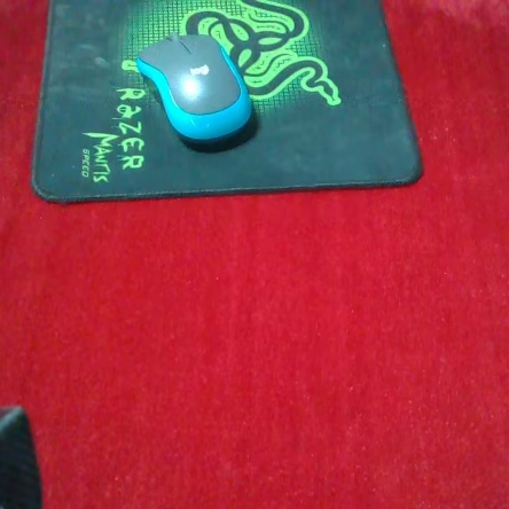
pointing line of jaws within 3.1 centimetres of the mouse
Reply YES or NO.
NO.

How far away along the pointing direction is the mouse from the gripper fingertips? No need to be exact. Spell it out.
Thirty-five centimetres.

